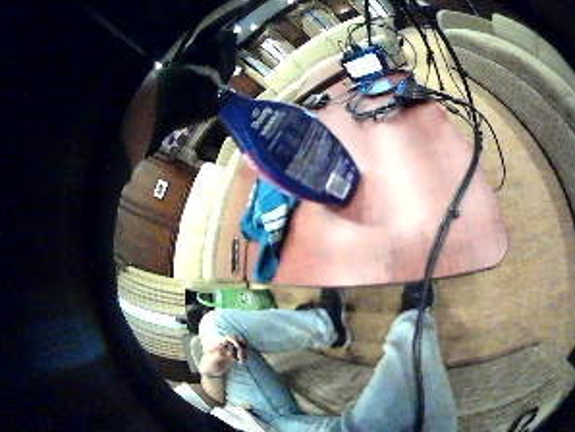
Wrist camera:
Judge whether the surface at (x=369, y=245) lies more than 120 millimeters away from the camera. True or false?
true
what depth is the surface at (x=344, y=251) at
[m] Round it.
approximately 0.21 meters
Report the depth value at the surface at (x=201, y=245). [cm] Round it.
approximately 137 centimeters
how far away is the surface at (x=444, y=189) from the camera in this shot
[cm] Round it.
approximately 11 centimeters
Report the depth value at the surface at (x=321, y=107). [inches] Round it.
approximately 18 inches
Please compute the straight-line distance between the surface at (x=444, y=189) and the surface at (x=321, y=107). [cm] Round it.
approximately 52 centimeters
